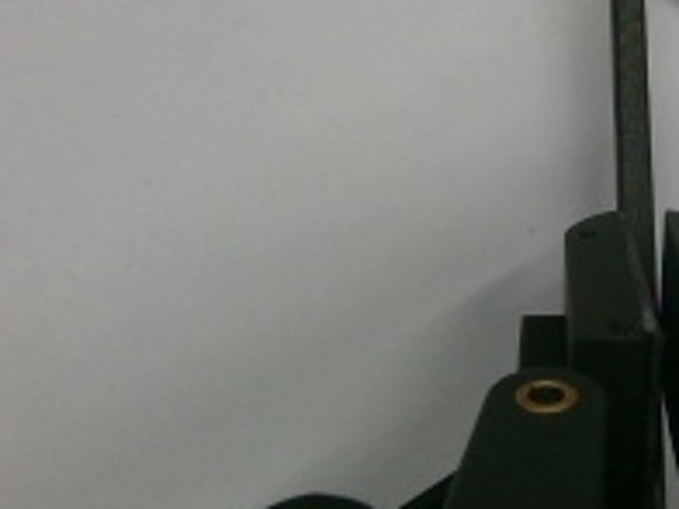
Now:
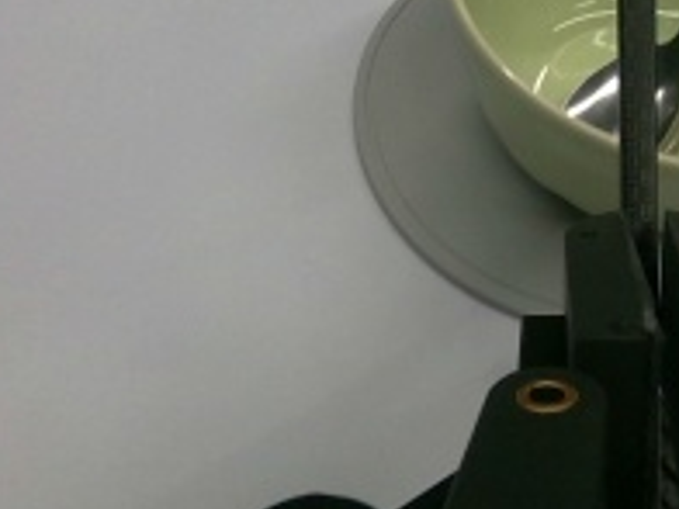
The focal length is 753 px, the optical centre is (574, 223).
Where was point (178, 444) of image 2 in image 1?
out of view
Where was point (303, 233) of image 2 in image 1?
out of view
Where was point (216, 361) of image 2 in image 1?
out of view
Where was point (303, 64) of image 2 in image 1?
out of view
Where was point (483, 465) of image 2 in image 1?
on the gripper
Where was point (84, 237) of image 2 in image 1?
out of view
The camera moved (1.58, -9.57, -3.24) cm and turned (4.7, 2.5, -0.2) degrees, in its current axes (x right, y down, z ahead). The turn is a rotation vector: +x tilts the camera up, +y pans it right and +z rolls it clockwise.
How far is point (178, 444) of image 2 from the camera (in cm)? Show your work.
Match in image 1: out of view, so can't triangulate
Depth: about 17.7 cm
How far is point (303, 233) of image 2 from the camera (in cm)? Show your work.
Match in image 1: out of view, so can't triangulate
Depth: about 21.0 cm
